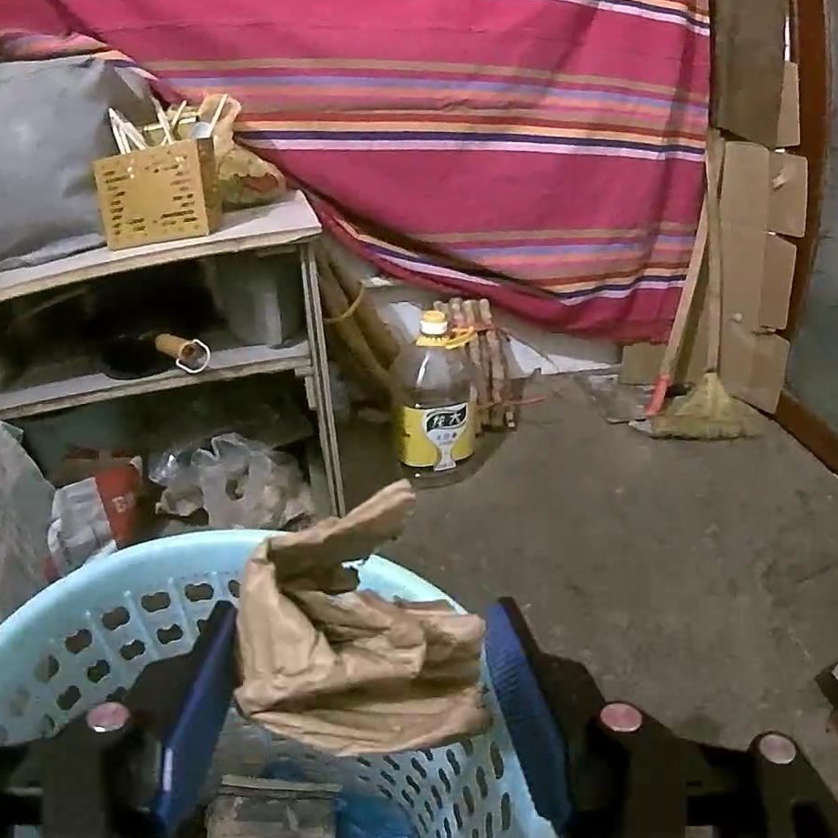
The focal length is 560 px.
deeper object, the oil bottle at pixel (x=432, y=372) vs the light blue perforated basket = oil bottle
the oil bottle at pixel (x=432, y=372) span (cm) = 32.1
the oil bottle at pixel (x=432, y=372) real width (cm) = 15.1
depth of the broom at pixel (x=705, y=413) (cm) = 118.4
